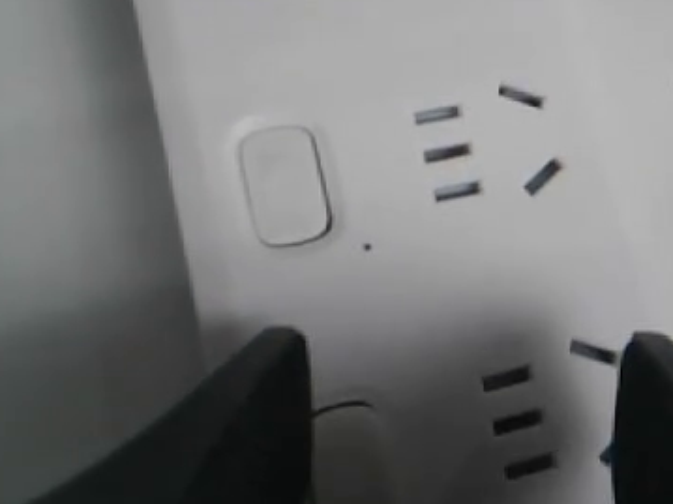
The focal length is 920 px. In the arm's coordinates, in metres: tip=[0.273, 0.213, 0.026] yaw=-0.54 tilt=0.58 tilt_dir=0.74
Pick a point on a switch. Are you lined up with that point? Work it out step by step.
Switch: at (345, 473)
Where the gripper would land: (445, 440)
Gap right in the image ≈ -0.015 m
Gap up in the image ≈ -0.004 m
Image right, in the arm's axes = (cos(yaw), sin(yaw)) = (cos(-0.54), sin(-0.54)) = (0.858, -0.514)
Image up, in the arm's axes = (-sin(yaw), cos(yaw)) = (0.514, 0.858)
Move = gap right × image right + gap up × image up = -0.015 × (0.858, -0.514) + (-0.004) × (0.514, 0.858) = (-0.015, 0.004) m
New position = tip + move = (0.273, 0.213) + (-0.015, 0.004) = (0.258, 0.217) m
Distance to move = √((-0.015)² + 0.004²) = 0.016 m
Lined up (within 0.02 m)? 0.016 < 0.02, so yes
